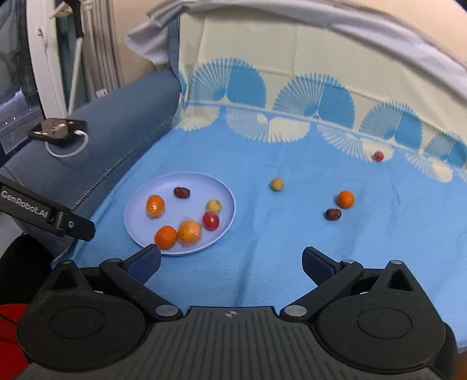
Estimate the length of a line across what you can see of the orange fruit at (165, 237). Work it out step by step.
Actual size ≈ 3.3 cm
Opposite edges: (158, 230), (173, 245)
Size in the image = √((173 − 158)² + (245 − 230)²) = 21 px
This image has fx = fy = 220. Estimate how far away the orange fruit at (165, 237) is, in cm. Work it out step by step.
Depth = focal length × actual size / size in the image = 220 × 3.3 / 21 = 34.6 cm
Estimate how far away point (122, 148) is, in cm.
45.9
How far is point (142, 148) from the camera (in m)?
0.534
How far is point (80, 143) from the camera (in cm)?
33.6
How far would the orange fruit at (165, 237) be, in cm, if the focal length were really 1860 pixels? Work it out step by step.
Depth = focal length × actual size / size in the image = 1860 × 3.3 / 21 = 292.3 cm
